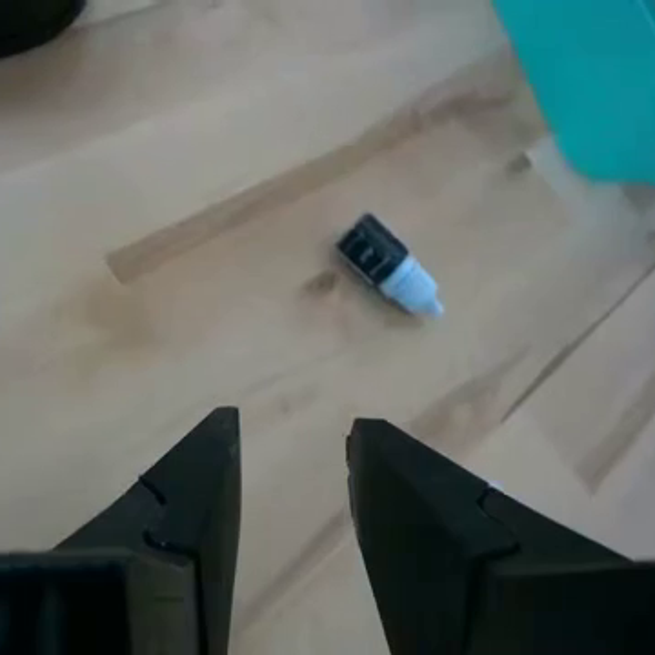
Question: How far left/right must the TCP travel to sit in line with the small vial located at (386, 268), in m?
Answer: 0.042 m to the right

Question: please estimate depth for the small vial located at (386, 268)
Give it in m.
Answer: 0.224 m

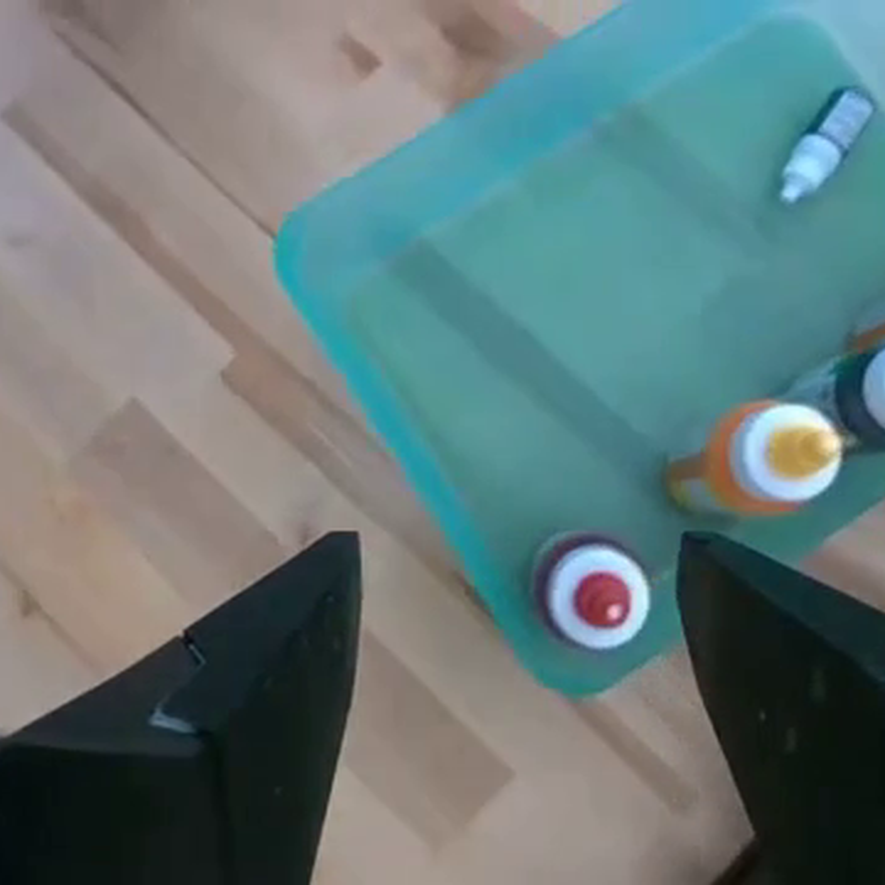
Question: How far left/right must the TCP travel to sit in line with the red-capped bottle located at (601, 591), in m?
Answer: 0.028 m to the right

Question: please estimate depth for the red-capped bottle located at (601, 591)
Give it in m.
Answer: 0.221 m

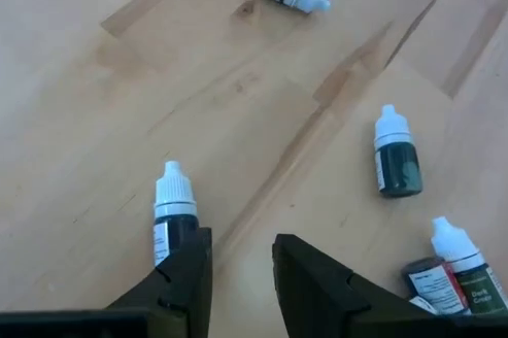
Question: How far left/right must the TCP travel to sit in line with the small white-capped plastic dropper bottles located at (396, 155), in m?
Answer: 0.077 m to the right

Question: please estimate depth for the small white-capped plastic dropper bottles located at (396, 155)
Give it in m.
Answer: 0.161 m

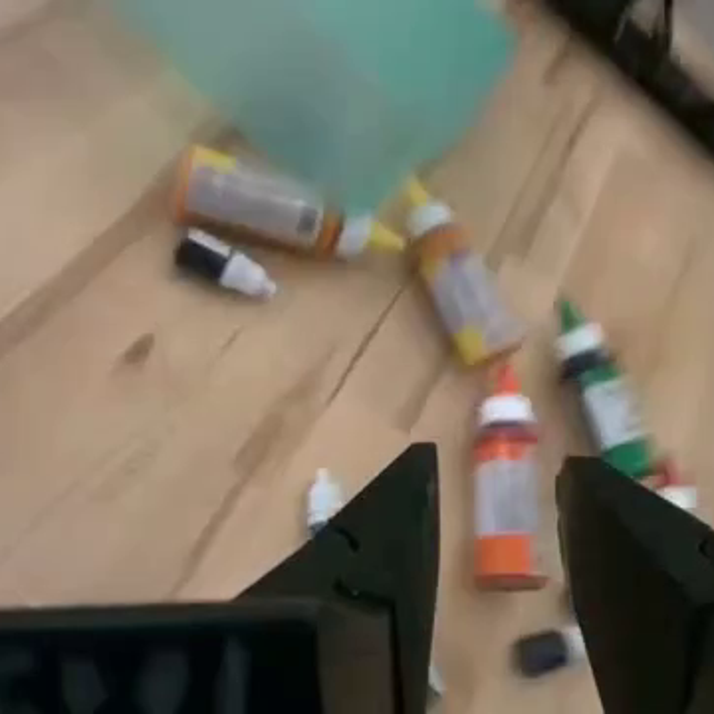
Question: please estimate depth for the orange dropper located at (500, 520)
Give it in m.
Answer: 0.311 m

